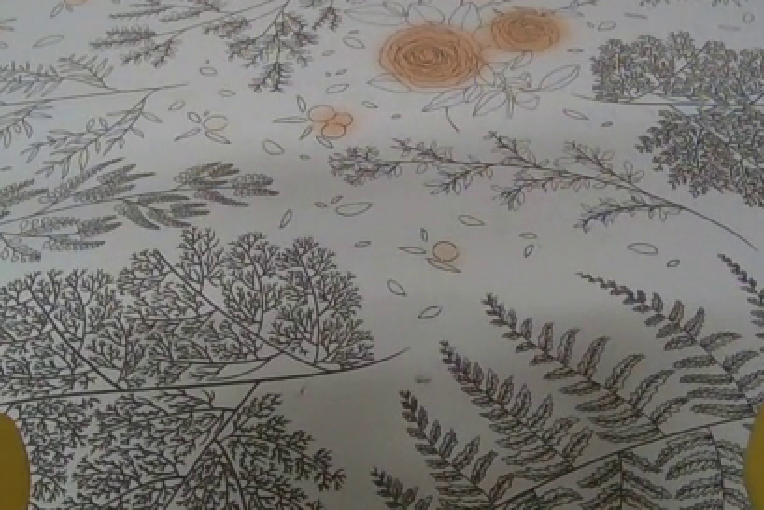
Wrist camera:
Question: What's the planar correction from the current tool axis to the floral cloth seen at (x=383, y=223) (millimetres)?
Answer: right by 1 mm; down by 39 mm

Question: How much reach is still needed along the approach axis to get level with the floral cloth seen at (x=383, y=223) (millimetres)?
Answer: ~126 mm

